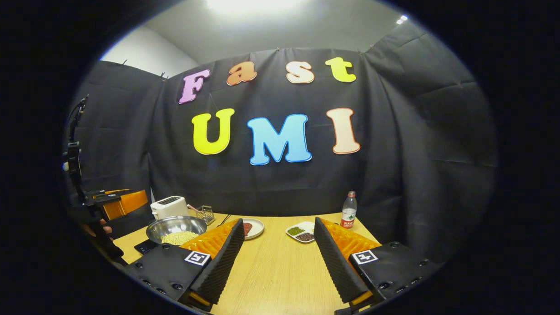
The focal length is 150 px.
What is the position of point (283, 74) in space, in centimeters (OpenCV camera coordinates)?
(2.7, -67.1, 88.4)

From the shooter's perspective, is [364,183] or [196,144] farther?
[196,144]

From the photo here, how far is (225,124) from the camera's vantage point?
2.877 feet

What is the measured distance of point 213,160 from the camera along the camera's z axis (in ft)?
2.88

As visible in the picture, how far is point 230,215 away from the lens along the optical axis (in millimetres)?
805

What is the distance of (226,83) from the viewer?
914mm

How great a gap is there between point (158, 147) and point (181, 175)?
0.35 meters

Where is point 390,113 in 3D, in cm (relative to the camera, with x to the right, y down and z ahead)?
(73.4, -33.6, 72.9)

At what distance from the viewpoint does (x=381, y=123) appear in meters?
0.75

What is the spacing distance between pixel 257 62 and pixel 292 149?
83.9 centimetres

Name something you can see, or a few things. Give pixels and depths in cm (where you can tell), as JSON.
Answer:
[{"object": "sectioned dish", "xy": [300, 233], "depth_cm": 56.2}, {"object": "bottle", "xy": [348, 210], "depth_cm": 52.7}, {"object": "pot", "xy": [175, 228], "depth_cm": 44.9}, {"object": "wire basket", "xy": [206, 215]}, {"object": "wooden table", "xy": [278, 274]}]

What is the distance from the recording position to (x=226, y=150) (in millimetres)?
874

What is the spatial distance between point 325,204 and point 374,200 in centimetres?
32.2

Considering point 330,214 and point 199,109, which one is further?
point 199,109

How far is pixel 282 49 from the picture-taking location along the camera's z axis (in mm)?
907

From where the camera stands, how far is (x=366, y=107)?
79.8cm

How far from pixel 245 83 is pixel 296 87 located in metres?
0.36

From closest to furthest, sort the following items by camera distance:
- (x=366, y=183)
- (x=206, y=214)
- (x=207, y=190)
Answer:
(x=206, y=214)
(x=366, y=183)
(x=207, y=190)
